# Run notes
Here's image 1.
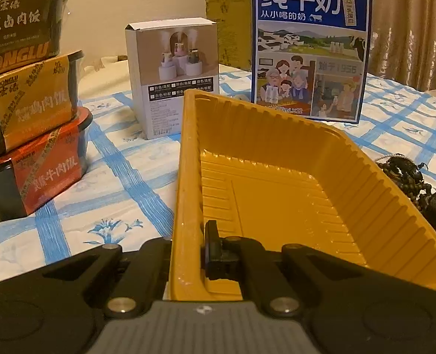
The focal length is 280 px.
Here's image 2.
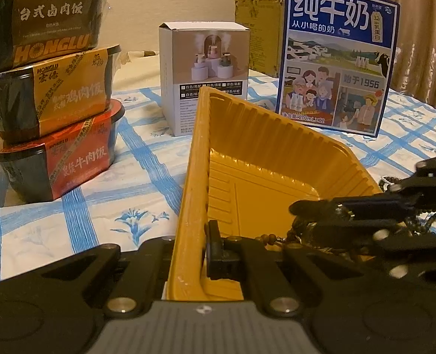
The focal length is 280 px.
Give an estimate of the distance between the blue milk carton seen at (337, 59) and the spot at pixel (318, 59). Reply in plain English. The blue milk carton seen at (337, 59) and the spot at pixel (318, 59) sit about 38 millimeters from each other.
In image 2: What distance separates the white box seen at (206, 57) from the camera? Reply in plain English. Measured from the camera, the white box seen at (206, 57) is 413 millimeters away.
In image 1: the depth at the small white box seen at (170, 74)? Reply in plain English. Along the camera's viewing axis, the small white box seen at (170, 74) is 408 millimeters out.
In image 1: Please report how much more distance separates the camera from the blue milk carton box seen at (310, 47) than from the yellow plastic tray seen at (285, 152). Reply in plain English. The blue milk carton box seen at (310, 47) sits deeper in the scene than the yellow plastic tray seen at (285, 152), by 114 millimeters.
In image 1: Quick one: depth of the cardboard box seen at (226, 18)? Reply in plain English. The camera's distance to the cardboard box seen at (226, 18) comes out to 866 millimeters.
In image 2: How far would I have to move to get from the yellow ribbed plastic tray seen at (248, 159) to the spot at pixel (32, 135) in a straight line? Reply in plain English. distance from the yellow ribbed plastic tray seen at (248, 159) to the spot at pixel (32, 135) is roughly 258 millimeters
